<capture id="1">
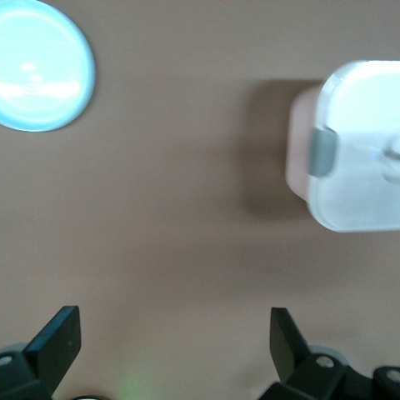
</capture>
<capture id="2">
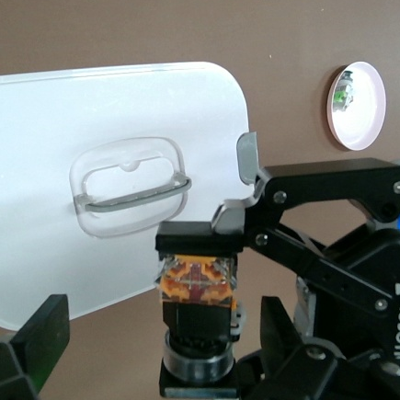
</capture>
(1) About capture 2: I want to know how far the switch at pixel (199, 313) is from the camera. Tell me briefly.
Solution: Looks like 163 mm.
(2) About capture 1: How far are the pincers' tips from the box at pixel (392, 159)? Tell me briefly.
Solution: I estimate 438 mm.
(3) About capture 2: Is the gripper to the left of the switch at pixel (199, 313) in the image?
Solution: yep
